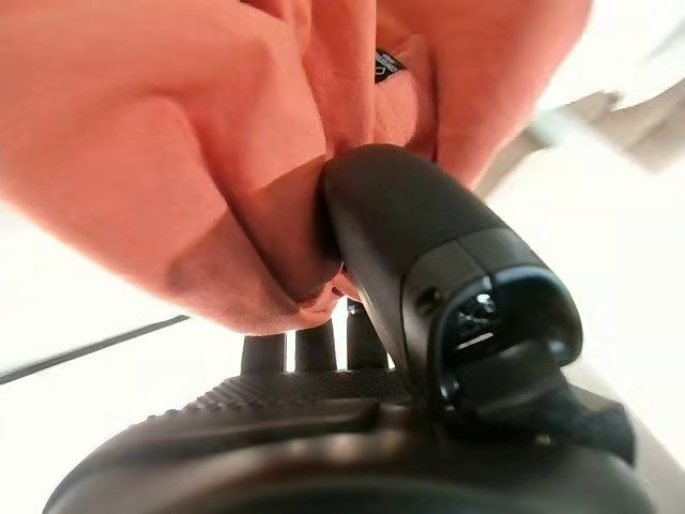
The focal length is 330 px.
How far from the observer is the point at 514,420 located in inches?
1.87

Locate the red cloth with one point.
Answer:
(193, 127)

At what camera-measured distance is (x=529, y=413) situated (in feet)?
0.156
